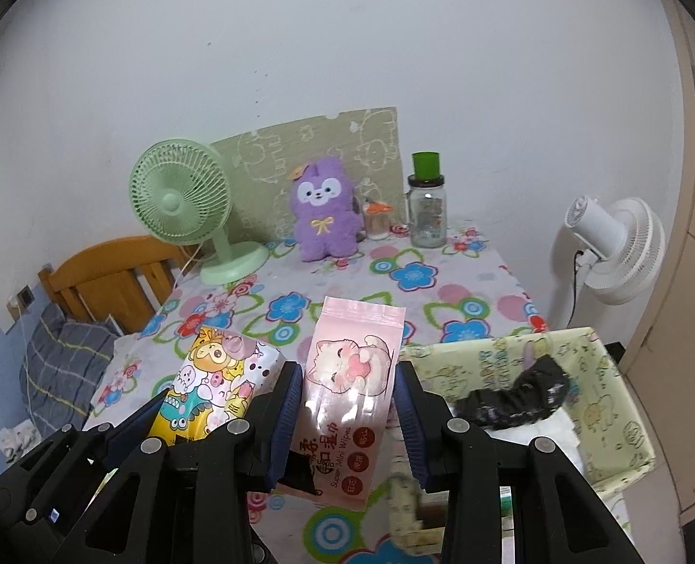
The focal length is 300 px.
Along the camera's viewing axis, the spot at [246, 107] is 56.6 cm out.
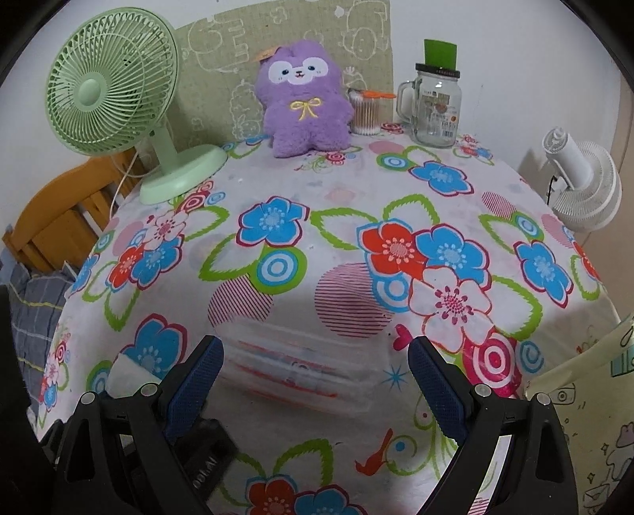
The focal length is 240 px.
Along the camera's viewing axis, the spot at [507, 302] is 15.2 cm out.
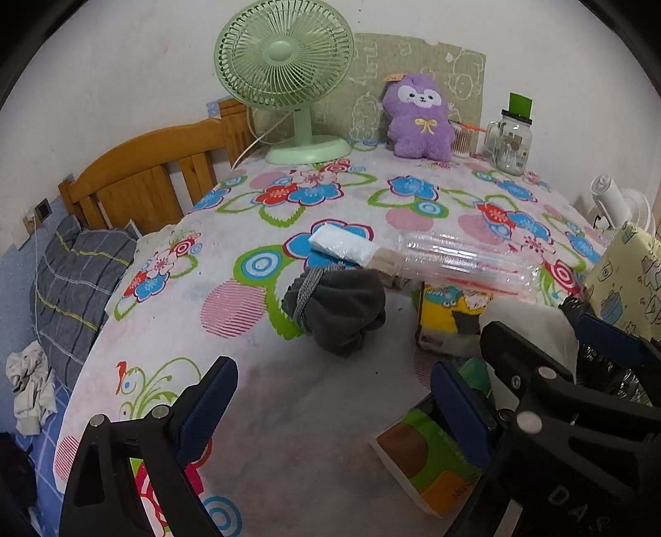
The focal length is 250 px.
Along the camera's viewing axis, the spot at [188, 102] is 45.0 cm out.
